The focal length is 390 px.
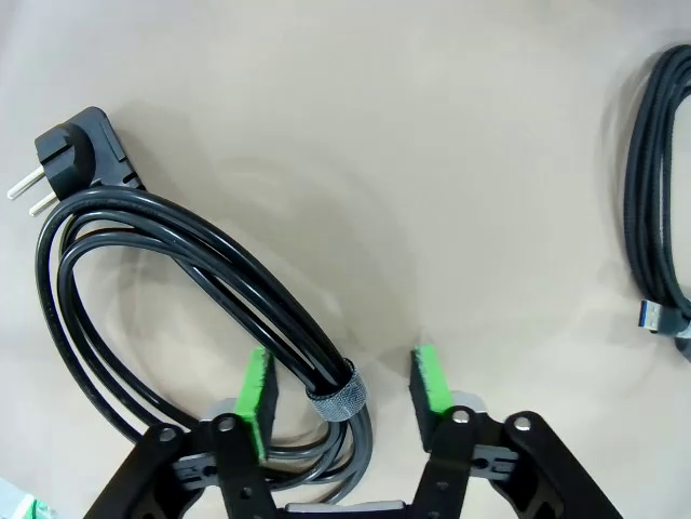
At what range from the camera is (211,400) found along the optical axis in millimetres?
161

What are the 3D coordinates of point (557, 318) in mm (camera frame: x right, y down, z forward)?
(92, 22, 152)

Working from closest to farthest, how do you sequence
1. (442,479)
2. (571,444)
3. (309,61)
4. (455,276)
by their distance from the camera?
(442,479) < (309,61) < (455,276) < (571,444)

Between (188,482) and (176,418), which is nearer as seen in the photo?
(188,482)

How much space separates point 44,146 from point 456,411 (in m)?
0.160

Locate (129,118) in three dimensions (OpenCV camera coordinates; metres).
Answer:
(-0.084, -0.058, 0.129)

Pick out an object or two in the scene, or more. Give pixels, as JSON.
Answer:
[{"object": "grey tie", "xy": [337, 399]}]

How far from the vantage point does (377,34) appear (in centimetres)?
12.3

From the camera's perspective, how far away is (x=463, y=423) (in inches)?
3.98

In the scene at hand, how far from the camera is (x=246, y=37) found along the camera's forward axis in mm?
123

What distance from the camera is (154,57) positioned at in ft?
0.405

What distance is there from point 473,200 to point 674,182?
0.360 feet

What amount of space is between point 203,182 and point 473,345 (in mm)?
124

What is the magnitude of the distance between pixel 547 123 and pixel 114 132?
0.532 feet

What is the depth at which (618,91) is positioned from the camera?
12.5 cm

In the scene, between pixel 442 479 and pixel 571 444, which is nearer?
pixel 442 479

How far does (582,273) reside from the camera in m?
0.146

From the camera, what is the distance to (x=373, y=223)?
0.463 ft
